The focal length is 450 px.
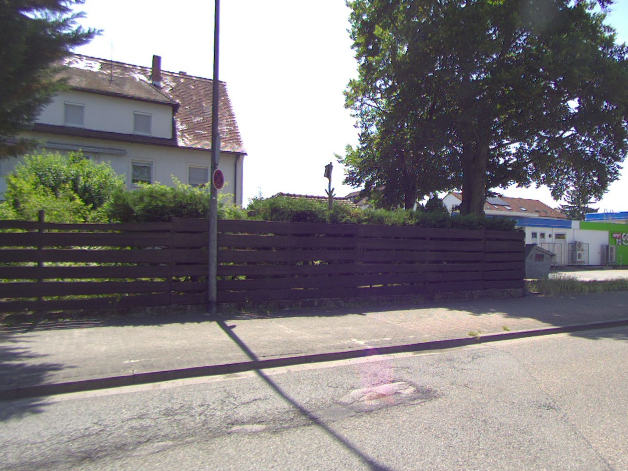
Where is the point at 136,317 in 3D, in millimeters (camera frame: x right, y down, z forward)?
(-3120, 1411, 8439)

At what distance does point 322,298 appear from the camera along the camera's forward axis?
407 inches

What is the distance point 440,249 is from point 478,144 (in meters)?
4.01

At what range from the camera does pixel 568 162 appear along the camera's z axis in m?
17.1

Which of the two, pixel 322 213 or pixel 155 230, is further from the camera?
pixel 322 213

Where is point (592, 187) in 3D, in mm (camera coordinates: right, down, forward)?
(10760, -1781, 16517)

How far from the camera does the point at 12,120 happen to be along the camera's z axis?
7.69 m

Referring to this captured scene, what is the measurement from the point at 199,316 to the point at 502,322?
569cm

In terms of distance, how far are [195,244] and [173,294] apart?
1.36 meters

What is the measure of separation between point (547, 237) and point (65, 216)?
3570cm

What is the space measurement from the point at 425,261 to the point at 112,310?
728 cm

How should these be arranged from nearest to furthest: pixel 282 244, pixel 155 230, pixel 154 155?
pixel 155 230 → pixel 282 244 → pixel 154 155

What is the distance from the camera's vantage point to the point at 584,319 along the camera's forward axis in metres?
8.67

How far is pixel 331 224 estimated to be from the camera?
34.2 feet

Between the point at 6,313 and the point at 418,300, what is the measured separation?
842cm

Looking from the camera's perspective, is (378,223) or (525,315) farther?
(378,223)

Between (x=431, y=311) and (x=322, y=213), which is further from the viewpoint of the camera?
(x=322, y=213)

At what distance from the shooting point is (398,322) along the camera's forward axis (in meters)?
8.22

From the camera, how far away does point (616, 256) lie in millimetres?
38241

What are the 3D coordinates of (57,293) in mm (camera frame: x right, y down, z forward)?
(-4363, 955, 8280)

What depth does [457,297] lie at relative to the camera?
1193cm

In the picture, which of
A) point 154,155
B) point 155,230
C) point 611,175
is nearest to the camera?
point 155,230

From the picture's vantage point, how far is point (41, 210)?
10025 mm
